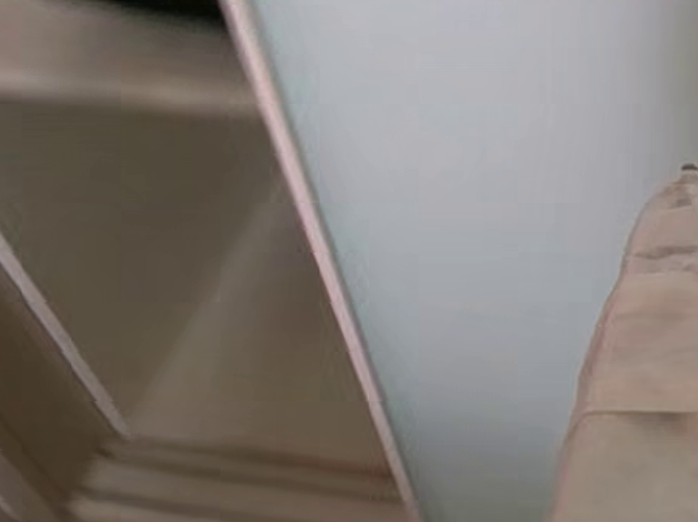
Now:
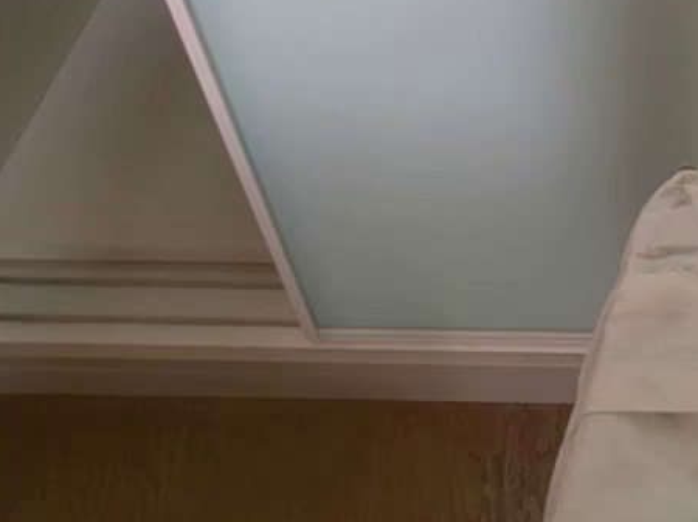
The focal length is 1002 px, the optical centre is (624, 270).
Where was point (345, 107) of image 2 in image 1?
[486, 399]
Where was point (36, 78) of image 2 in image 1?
[211, 266]
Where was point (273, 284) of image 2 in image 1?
[401, 496]
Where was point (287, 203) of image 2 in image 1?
[424, 460]
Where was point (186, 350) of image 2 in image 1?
out of view
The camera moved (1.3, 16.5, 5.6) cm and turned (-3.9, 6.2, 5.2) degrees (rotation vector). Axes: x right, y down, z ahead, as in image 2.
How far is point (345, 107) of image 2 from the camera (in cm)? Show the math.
Match in image 1: (486, 399)
Lens distortion: small
With the camera's turn undone = (486, 399) rotated by (3.9, -6.2, -5.2) degrees = (384, 349)
Parallax in y = 349 - 107 = 242 px
Pixels from centre = 349 - 270 = 79 px
Depth = (focal length * move down - pixels from centre * move ahead) / parallax = (1002 * 16.5 - 79 * 5.6) / 242 = (16533 - 442.4) / 242 = 16090.6 / 242 = 66.5 cm
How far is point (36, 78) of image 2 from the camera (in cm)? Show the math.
Match in image 1: (211, 266)
Lens distortion: small
With the camera's turn undone = (211, 266) rotated by (3.9, -6.2, -5.2) degrees = (75, 240)
Parallax in y = 240 - 78 = 162 px
Pixels from centre = 240 - 270 = -30 px
Depth = (focal length * move down - pixels from centre * move ahead) / parallax = (1002 * 16.5 - (-30) * 5.6) / 162 = (16533 - (-168)) / 162 = 16701 / 162 = 103.1 cm
